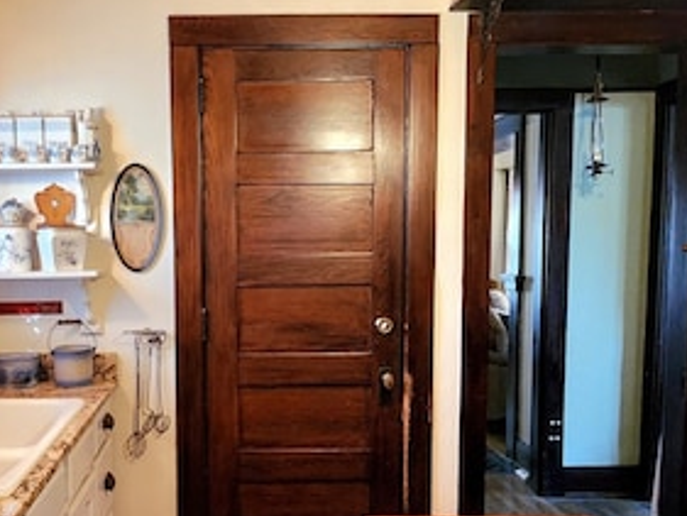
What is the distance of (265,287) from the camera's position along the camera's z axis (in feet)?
8.49

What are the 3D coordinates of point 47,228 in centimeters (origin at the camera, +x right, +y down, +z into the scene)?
(-109, -11, 236)

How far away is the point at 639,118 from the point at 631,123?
43mm

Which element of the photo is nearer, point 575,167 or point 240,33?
point 240,33

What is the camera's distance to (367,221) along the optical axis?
264 cm

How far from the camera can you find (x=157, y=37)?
2.53 meters

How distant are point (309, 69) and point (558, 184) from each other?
187 centimetres

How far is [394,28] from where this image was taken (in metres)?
2.64

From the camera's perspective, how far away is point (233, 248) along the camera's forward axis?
101 inches

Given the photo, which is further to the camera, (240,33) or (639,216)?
(639,216)

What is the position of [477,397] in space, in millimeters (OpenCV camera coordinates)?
(497, 553, 2744)

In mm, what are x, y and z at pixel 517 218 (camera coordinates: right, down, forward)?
(1010, -220, 4436)

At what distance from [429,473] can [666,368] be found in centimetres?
106

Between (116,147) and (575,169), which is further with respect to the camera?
(575,169)

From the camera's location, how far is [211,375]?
2.56 m

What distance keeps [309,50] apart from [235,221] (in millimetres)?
688

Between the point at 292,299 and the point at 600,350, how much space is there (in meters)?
2.12

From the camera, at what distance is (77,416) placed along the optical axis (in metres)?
1.90

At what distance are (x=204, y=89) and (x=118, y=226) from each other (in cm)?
60

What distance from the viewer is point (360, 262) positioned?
8.66 ft

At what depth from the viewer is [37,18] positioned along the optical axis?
2461mm
